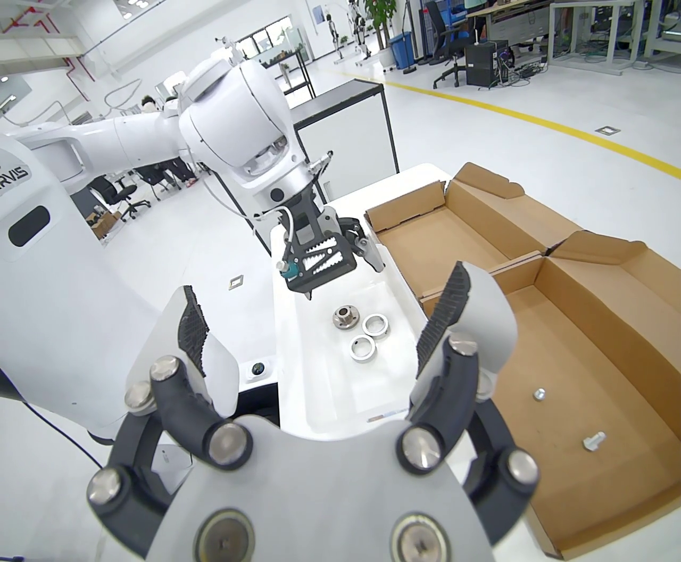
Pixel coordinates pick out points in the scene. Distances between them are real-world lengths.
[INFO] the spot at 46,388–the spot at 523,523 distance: 607 mm.
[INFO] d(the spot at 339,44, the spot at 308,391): 6816 mm.
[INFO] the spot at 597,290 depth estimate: 331 mm.
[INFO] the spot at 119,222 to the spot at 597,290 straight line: 6238 mm.
